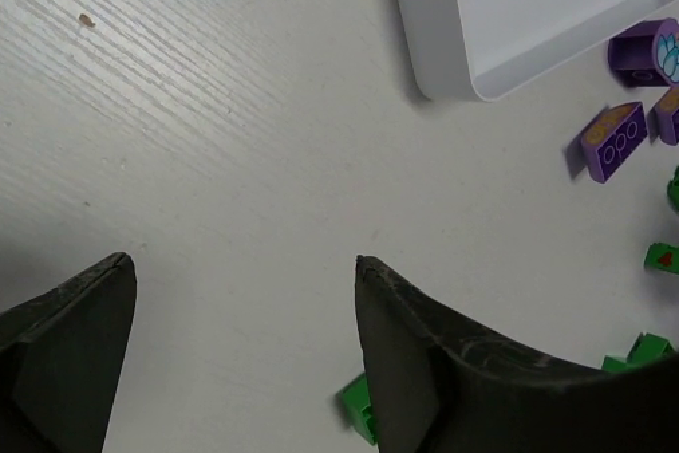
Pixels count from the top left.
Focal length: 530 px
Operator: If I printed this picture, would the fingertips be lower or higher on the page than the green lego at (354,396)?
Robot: higher
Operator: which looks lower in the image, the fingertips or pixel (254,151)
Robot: the fingertips
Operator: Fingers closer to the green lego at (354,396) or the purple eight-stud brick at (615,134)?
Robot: green lego
